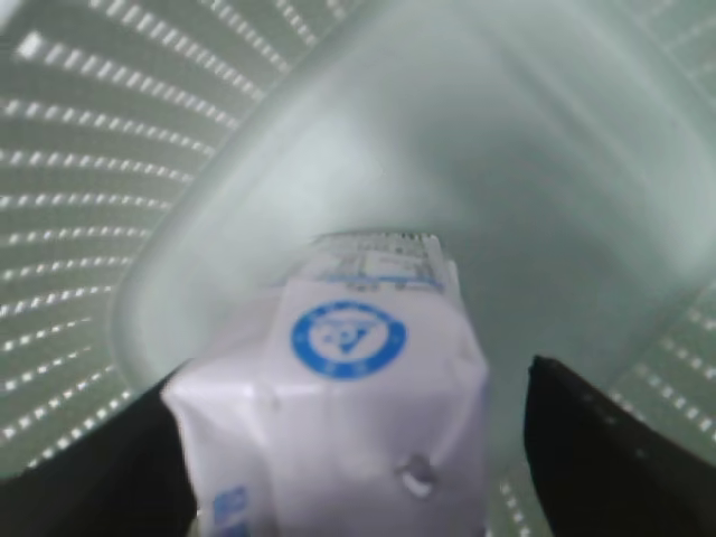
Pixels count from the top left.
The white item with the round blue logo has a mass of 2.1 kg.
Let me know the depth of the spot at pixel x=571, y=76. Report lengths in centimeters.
15.8cm
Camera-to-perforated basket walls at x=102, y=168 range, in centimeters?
12.6cm
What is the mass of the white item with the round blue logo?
2.1 kg
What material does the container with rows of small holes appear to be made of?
Most likely plastic
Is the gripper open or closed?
The gripper is open, with its dark fingers spread apart.
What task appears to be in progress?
The gripper appears to be either picking up a white package from a basket or placing it there.
